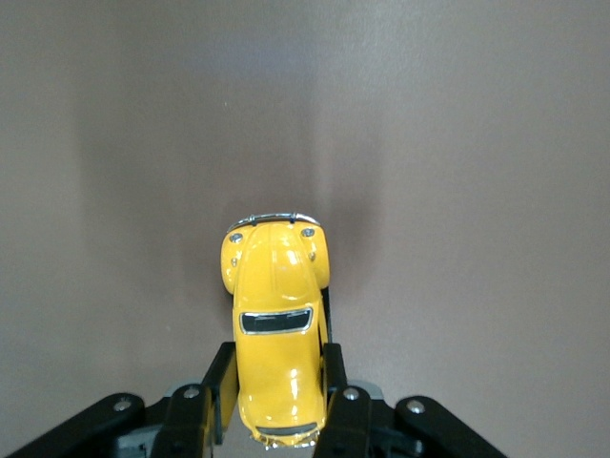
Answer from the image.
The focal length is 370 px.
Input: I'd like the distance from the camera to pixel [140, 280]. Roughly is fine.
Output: 0.18 meters
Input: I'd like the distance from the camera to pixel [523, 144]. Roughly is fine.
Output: 0.17 meters
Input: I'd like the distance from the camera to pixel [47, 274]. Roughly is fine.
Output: 0.18 meters
